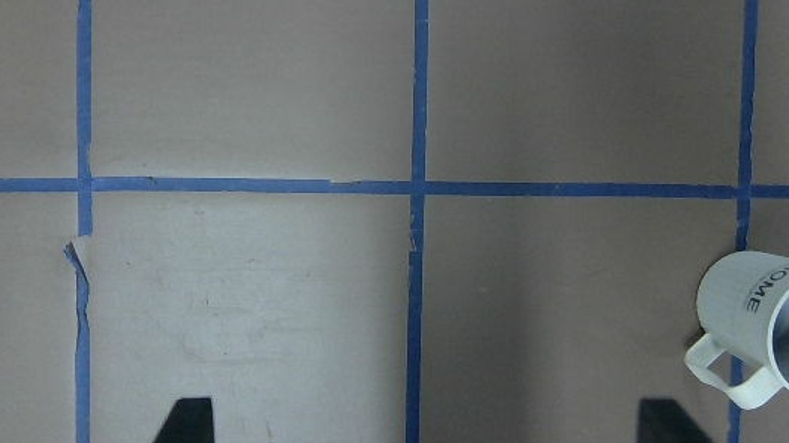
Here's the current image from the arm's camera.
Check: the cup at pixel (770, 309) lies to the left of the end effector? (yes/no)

No

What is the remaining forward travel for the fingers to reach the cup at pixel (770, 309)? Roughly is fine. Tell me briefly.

Still 26 cm.

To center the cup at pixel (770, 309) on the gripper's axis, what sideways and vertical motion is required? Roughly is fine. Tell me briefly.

Shift 23 cm to the right and 6 cm down.

